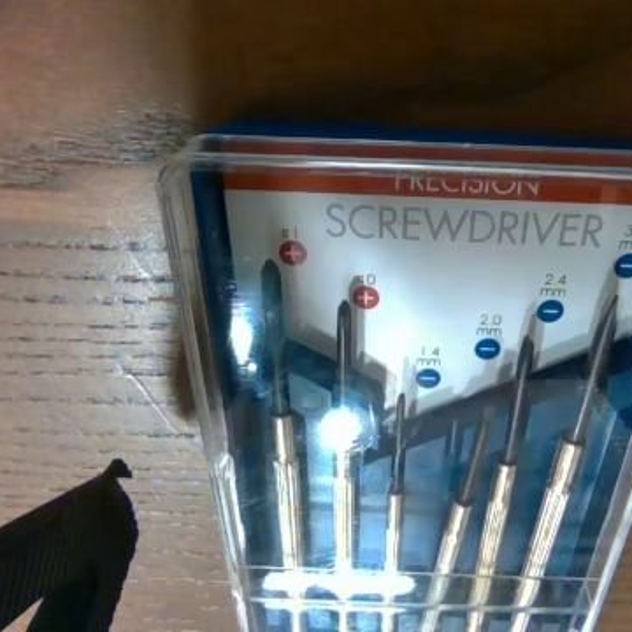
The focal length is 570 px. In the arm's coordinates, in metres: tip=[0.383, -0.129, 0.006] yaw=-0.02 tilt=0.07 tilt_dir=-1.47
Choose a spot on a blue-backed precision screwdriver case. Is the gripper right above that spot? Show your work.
Blue-backed precision screwdriver case: pixel (441, 353)
Spot straight below the gripper: (399, 469)
Gap right in the picture: about 0.007 m
Gap up in the picture: about 0.025 m
Picture right, in the arm's axes = (cos(yaw), sin(yaw)) = (cos(-0.02), sin(-0.02)) = (1.000, -0.020)
Picture up, in the arm's axes = (-sin(yaw), cos(yaw)) = (0.020, 1.000)
Move = gap right * picture right + gap up * picture up = 0.007 * (1.000, -0.020) + 0.025 * (0.020, 1.000) = (0.007, 0.025) m
New position = tip + move = (0.383, -0.129) + (0.007, 0.025) = (0.390, -0.104) m
Distance to move = sqrt(0.007^2 + 0.025^2) = 0.026 m
Lined up (within 0.02 m)? 0.026 >= 0.02, so no
